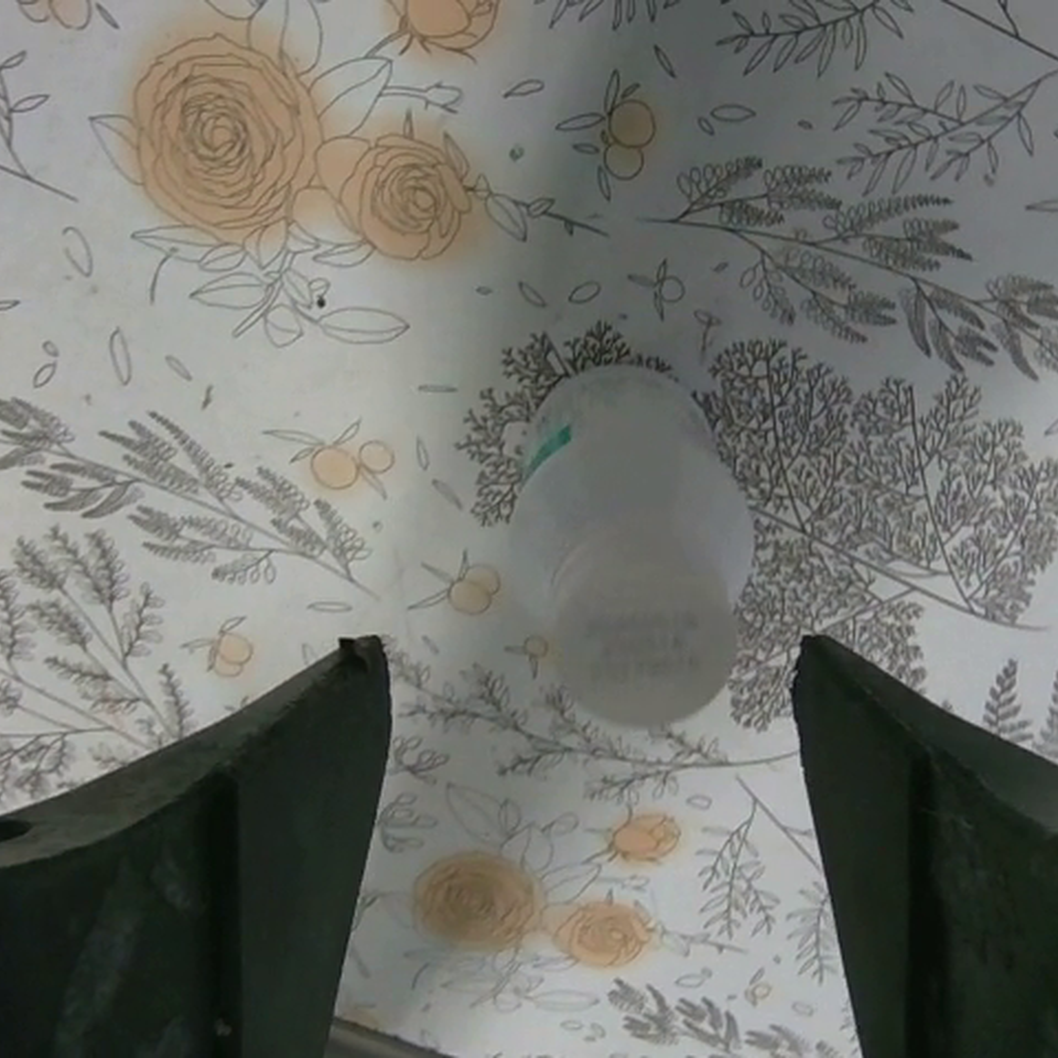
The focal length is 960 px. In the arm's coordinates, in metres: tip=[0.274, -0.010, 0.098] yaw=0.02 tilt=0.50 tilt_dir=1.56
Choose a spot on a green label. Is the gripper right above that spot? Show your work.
Green label: pixel (563, 435)
Spot straight below the gripper: (590, 657)
Error right in the picture ≈ -0.005 m
Error up in the picture ≈ 0.023 m
Picture right, in the arm's axes = (cos(yaw), sin(yaw)) = (cos(0.02), sin(0.02)) = (1.000, 0.020)
Picture up, in the arm's axes = (-sin(yaw), cos(yaw)) = (-0.020, 1.000)
Move = error right * picture right + error up * picture up = -0.005 * (1.000, 0.020) + 0.023 * (-0.020, 1.000) = (-0.005, 0.023) m
Target = tip + move = (0.274, -0.010) + (-0.005, 0.023) = (0.269, 0.013) m
Length of the move = sqrt((-0.005)^2 + 0.023^2) = 0.024 m
Lined up (within 0.02 m)? 0.024 >= 0.02, so no
